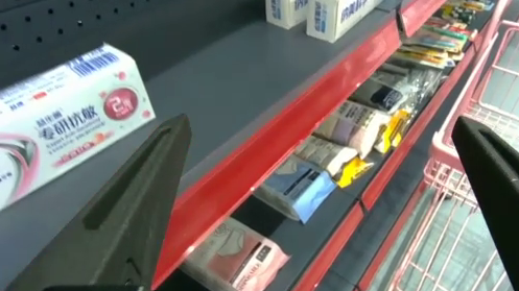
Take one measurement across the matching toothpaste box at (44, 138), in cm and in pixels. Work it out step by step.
True span ≈ 6.9 cm
Edge pixels: (13, 85), (65, 172)
Span in the image = √((65 − 13)² + (172 − 85)²) = 101 px
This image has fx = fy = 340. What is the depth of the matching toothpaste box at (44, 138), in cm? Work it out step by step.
Depth = focal length × true span / span in the image = 340 × 6.9 / 101 = 23.2 cm
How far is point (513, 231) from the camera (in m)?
0.093
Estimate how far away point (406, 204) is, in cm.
121.2
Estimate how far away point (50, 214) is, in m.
0.234
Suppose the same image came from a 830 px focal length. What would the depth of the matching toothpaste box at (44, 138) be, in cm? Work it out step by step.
Depth = focal length × true span / span in the image = 830 × 6.9 / 101 = 56.7 cm
